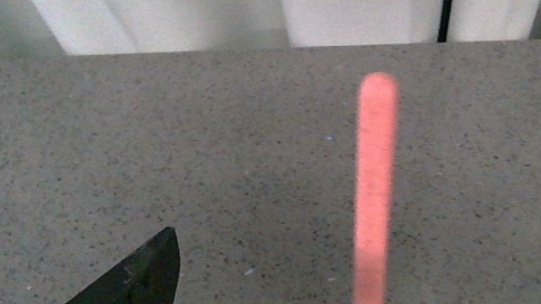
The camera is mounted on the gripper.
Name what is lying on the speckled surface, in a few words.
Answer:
a pinkish-red, round-ended stick
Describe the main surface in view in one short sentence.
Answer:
It is a grey, speckled surface that looks like a stone countertop.
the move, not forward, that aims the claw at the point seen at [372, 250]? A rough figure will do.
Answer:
left 0 cm / down 1 cm
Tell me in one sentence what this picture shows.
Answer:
A pinkish-red stick with a rounded end lies on a speckled grey surface, with a black gripper tip at the bottom edge and something whitish along the top.
